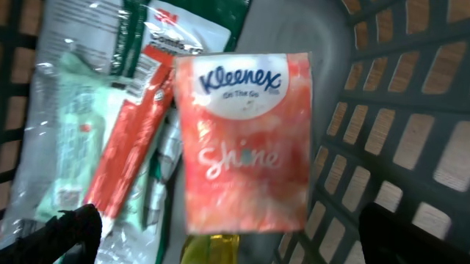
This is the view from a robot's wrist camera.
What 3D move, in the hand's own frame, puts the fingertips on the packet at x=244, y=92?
0.4 cm to the right; 4.3 cm up; 2.8 cm forward.
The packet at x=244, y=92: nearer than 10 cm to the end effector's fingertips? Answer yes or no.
Yes.
